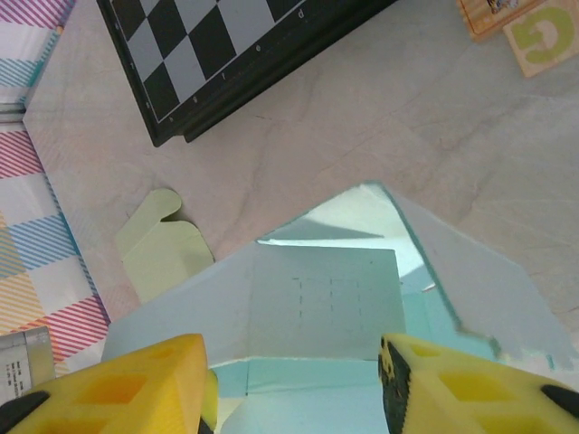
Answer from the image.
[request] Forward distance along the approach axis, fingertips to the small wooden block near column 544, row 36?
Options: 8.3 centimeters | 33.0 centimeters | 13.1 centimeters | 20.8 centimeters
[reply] 13.1 centimeters
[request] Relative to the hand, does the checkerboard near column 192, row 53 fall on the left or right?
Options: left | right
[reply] left
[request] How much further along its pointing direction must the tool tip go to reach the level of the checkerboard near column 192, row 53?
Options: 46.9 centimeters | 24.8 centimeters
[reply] 24.8 centimeters
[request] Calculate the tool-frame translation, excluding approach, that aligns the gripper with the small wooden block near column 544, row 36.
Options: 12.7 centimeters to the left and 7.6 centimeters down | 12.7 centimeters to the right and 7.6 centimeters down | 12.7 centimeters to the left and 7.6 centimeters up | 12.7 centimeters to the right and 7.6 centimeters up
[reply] 12.7 centimeters to the right and 7.6 centimeters up
